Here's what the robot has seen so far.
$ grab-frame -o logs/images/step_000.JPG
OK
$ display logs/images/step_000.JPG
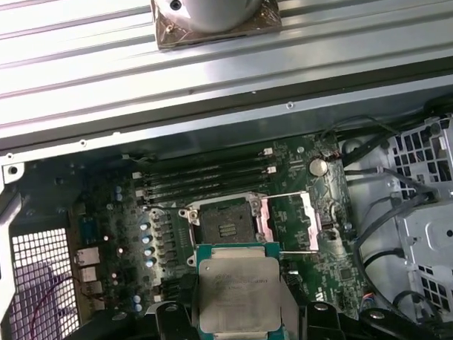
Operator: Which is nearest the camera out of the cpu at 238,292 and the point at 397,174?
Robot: cpu at 238,292
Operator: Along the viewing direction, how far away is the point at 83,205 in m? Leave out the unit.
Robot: 0.311
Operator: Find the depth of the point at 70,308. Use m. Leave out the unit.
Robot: 0.278
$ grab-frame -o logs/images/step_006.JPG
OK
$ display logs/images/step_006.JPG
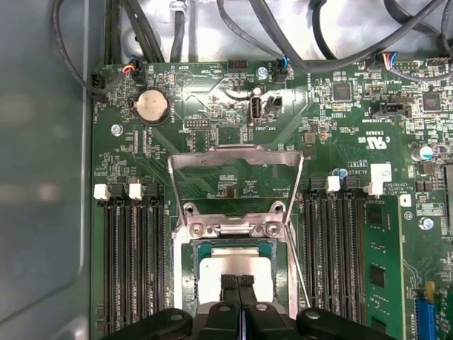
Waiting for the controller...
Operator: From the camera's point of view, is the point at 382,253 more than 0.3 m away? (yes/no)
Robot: no
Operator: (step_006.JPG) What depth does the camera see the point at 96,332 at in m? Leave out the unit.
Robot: 0.176
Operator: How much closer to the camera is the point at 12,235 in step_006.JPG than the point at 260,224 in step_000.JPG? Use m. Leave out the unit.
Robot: 0.206
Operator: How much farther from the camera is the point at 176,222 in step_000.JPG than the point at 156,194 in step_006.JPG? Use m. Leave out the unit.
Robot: 0.164
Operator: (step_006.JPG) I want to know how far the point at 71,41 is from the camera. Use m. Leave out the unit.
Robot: 0.169
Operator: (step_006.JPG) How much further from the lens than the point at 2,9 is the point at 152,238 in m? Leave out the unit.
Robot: 0.066
